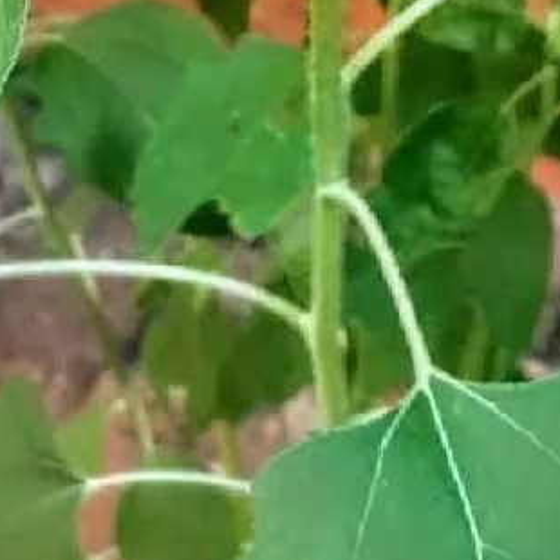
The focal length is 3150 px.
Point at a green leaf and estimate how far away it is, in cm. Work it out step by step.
Position in the image: (228, 143)
Endpoints: (147, 246), (298, 51)
Span in pixels = √((298 - 147)² + (246 - 51)²) = 247 px
True span ≈ 8.3 cm
Depth = focal length · true span / span in pixels = 3150 · 8.3 / 247 = 105.9 cm
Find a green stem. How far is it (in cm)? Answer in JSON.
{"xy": [327, 120], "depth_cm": 94.1}
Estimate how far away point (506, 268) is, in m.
1.152
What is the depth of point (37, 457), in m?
1.176
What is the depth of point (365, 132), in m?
1.238
